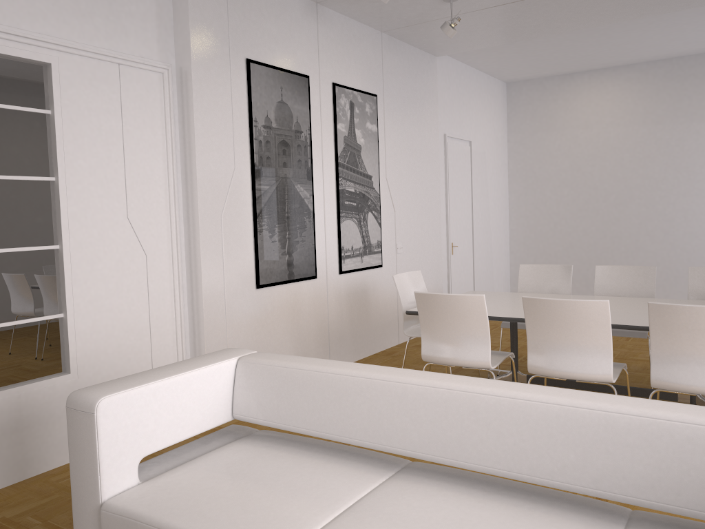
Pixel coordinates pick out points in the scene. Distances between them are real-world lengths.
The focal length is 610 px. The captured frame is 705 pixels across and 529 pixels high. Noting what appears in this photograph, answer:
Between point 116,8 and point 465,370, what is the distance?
156 inches

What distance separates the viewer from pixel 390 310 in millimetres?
6546

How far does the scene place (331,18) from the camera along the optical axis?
221 inches

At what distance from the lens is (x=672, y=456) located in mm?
1631

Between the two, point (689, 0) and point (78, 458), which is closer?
point (78, 458)

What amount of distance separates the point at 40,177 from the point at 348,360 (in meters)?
3.28

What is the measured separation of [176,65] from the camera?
14.2ft

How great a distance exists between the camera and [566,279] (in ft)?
17.5

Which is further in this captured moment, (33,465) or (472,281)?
(472,281)

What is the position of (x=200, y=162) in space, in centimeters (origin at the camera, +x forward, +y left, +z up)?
(431, 107, 63)

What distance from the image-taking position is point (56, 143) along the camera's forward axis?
360 centimetres

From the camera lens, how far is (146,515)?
190 cm

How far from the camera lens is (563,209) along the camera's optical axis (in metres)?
9.62

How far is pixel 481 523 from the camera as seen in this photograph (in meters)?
1.76

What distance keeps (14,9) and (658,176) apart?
27.4ft

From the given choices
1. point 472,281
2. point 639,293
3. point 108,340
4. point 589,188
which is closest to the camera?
point 108,340

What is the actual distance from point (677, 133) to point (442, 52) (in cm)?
390

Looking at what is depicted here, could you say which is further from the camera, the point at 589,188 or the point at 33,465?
the point at 589,188

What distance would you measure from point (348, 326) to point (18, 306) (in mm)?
3064

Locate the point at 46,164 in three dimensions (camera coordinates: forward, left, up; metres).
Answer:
(3.59, 1.80, 0.51)

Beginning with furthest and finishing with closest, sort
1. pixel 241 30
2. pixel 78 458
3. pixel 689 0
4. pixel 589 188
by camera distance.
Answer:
pixel 589 188, pixel 689 0, pixel 241 30, pixel 78 458

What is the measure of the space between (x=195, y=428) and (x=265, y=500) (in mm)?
538

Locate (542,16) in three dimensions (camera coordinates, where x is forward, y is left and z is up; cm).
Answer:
(602, -187, 232)
